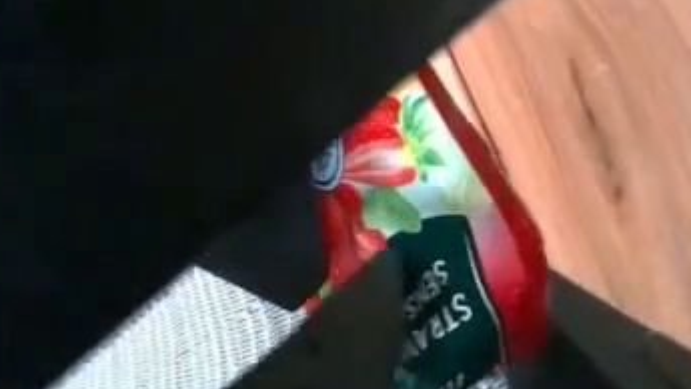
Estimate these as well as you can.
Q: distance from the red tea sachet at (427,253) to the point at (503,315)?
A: around 0.013 metres
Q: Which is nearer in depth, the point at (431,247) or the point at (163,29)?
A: the point at (163,29)
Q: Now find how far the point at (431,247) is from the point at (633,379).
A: around 0.034 metres
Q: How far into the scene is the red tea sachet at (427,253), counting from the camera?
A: around 0.090 metres
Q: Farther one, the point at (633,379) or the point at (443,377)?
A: the point at (443,377)
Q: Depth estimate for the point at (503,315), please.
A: around 0.084 metres
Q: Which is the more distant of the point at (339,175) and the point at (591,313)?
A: the point at (339,175)
